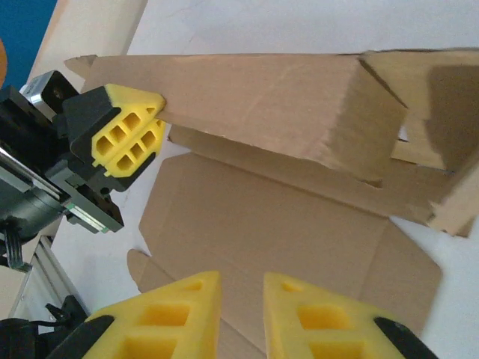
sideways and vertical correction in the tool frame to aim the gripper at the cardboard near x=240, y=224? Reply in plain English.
You'd move 1mm to the left and 123mm down.

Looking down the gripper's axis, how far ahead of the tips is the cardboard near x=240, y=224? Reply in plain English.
About 208mm along the axis.

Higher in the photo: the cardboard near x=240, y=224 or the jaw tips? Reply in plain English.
The cardboard near x=240, y=224 is higher in the photo.

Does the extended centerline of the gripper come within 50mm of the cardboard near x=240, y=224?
no

